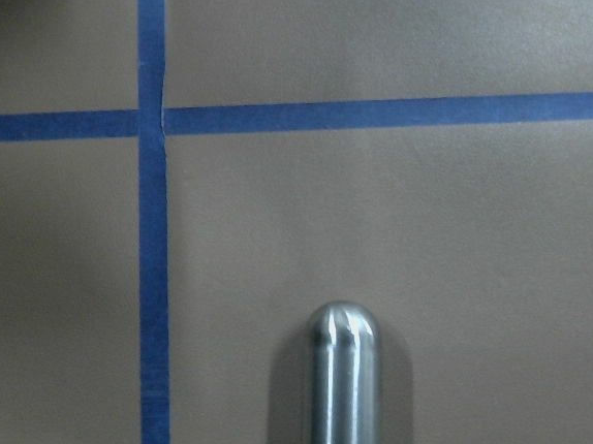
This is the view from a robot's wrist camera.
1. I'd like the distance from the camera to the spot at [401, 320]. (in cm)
16.1 cm.
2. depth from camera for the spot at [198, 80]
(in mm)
169 mm from the camera.
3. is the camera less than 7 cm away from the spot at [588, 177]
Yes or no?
No
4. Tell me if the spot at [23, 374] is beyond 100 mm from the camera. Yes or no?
Yes
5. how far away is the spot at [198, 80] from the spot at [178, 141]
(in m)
Roughly 0.023 m.
